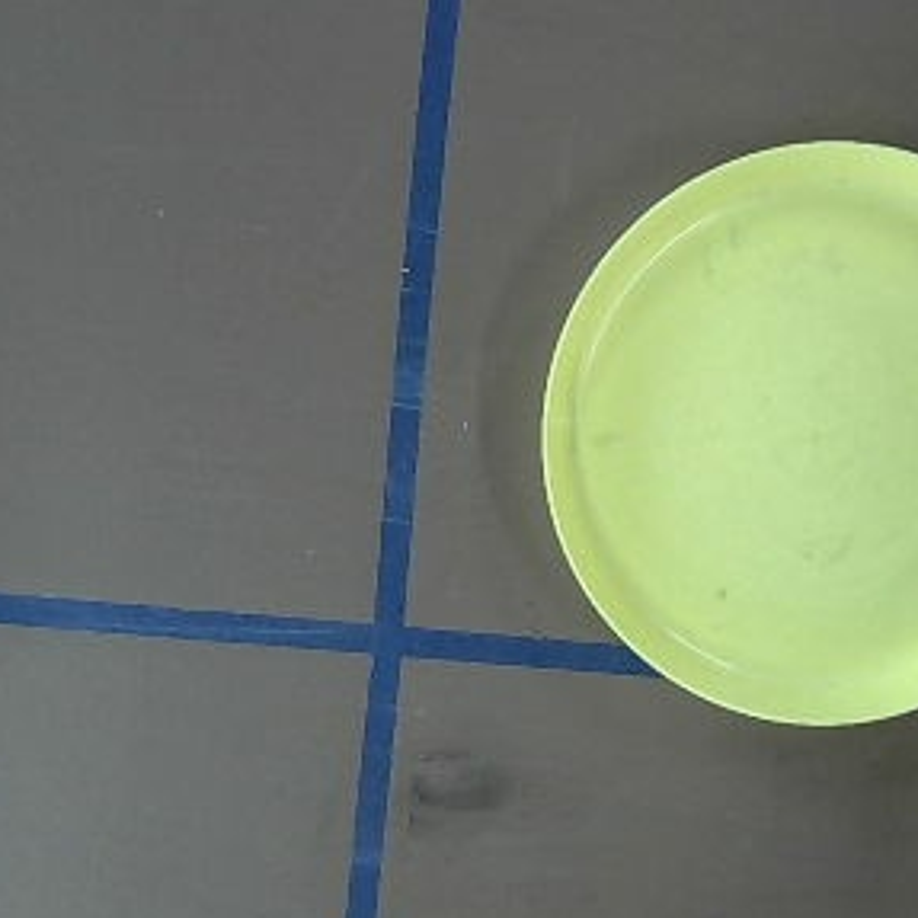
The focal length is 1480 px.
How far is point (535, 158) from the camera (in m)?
0.472
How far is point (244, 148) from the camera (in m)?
0.467
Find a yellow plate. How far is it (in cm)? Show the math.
Position in the image: (830, 423)
Endpoints: (828, 142), (828, 721)
Size in pixels = 721 - 142 = 579 px
Physical size ≈ 18.4 cm
Depth = focal length × physical size / size in pixels = 1480 × 18.4 / 579 = 47.0 cm
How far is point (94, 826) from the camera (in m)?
0.484
